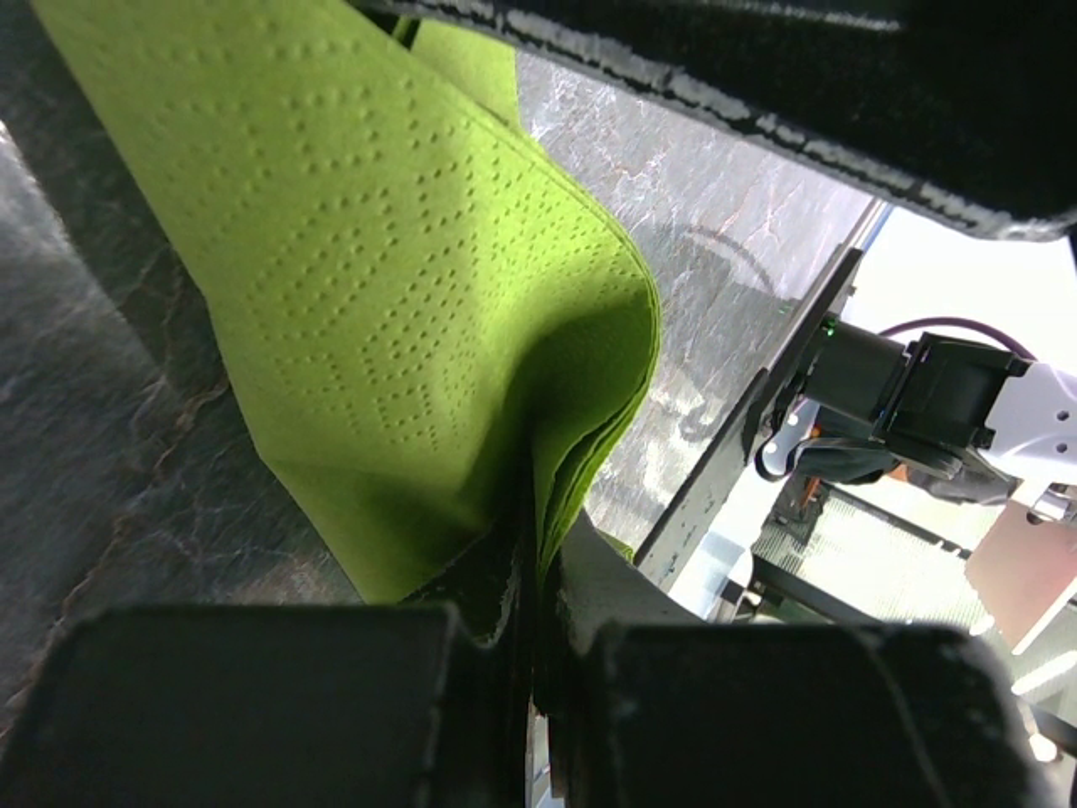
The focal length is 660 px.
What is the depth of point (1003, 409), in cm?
39.4
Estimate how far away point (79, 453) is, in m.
0.069
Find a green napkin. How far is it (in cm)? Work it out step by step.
Location: (435, 318)
Endpoints: (214, 322), (544, 156)
Apparent span = √((544 - 214)² + (322 - 156)²) = 369 px
Real span ≈ 4.3 cm
Distance = focal length · real span / apparent span = 660 · 4.3 / 369 = 7.7 cm
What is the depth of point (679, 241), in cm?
19.2
